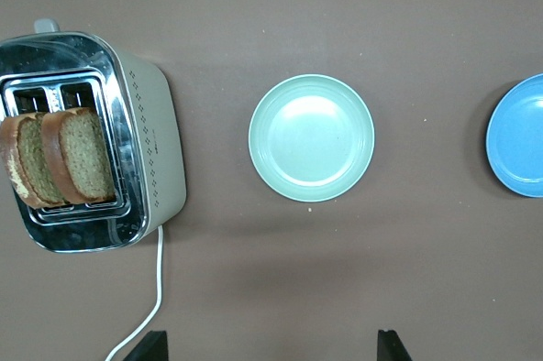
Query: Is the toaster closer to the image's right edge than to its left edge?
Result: No
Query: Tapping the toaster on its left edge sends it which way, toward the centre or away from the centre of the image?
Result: Toward the centre
